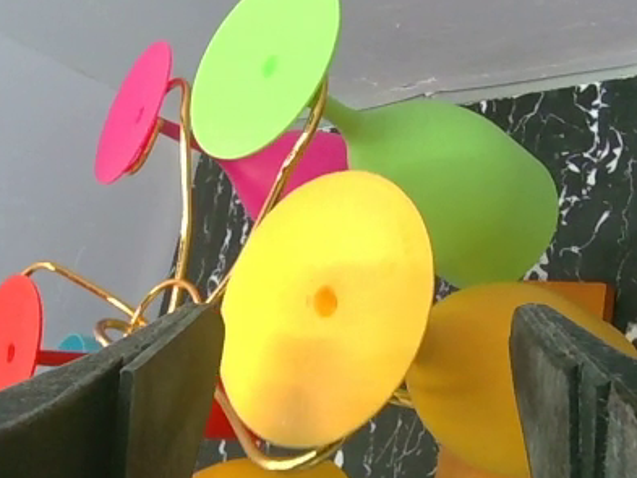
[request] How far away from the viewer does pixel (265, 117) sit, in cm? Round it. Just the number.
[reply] 22
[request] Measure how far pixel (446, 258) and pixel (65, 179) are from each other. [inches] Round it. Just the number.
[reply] 27
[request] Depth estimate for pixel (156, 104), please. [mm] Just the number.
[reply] 297
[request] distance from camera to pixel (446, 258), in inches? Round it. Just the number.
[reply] 12
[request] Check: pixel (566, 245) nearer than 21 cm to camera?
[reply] no
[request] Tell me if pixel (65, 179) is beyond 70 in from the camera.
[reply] no
